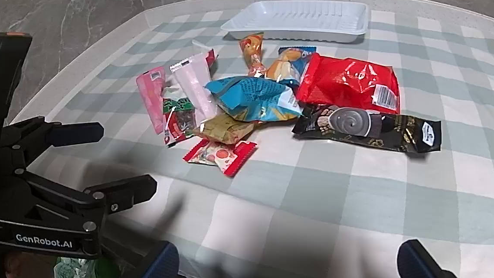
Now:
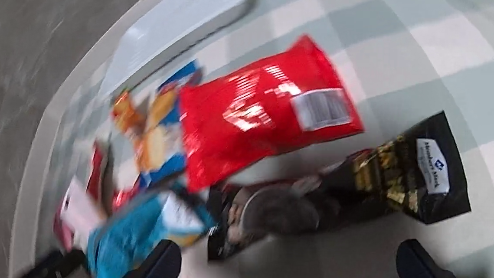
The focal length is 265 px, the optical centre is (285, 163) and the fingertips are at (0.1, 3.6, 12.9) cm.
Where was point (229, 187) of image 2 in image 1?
[319, 107]
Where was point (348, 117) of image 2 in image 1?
[395, 107]
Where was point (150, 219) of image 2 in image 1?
[273, 92]
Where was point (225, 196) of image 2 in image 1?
[318, 107]
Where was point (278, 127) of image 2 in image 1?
[361, 94]
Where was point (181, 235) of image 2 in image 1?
[284, 111]
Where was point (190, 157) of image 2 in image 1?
[305, 83]
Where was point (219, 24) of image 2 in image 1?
[333, 39]
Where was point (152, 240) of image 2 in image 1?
[265, 103]
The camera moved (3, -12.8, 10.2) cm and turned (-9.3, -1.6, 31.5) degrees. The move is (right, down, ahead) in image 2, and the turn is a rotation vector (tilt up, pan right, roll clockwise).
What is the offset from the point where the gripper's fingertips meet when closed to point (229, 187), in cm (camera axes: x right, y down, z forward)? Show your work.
Match in image 1: (319, 107)
Lens distortion: small
Without the rotation = (319, 107) rotated by (9.3, 1.6, -31.5) degrees = (280, 50)
Shift in y = 50 - 187 = -137 px
Pixels from centre = 50 - 163 = -113 px
Depth = (focal length × move down - pixels from centre × move ahead) / shift = (265 × (-12.8) - (-113) × 10.2) / (-137) = (-3392 - (-1152.6)) / (-137) = -2239.4 / (-137) = 16.3 cm
Right of the camera = (x - centre x) × depth / focal length = (229 - 285) × 16.3 / 265 = -3.4 cm
Down from the camera = (y - centre y) × depth / focal length = (187 - 163) × 16.3 / 265 = 1.5 cm
From the fingertips = (right, down, depth) - fingertips = (-3.4, 1.5, 16.3) - (0.1, 3.6, 12.9) = (-3.5, -2.1, 3.4) cm
Between the fingers? no
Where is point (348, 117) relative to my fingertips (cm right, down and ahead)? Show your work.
Match in image 1: (395, 107)
Lens distortion: too large to triangulate
Depth by eye ≈ 13.6 cm
Right of the camera = (x - centre x) × depth / focal length = (348 - 285) × 13.6 / 265 = 3.2 cm
Down from the camera = (y - centre y) × depth / focal length = (117 - 163) × 13.6 / 265 = -2.4 cm
From the fingertips = (right, down, depth) - fingertips = (3.2, -2.4, 13.6) - (0.1, 3.6, 12.9) = (3.1, -6.0, 0.7) cm
Between the fingers? no
